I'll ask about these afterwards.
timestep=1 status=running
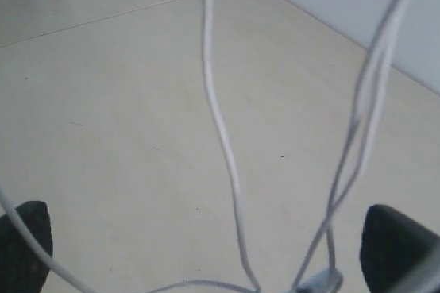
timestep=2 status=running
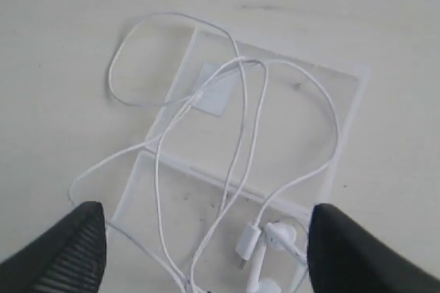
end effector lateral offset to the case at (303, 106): right 62 mm
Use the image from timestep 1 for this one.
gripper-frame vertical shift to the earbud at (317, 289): down 185 mm
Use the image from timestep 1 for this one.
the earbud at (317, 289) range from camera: 344 mm
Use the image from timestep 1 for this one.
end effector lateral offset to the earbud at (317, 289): right 99 mm
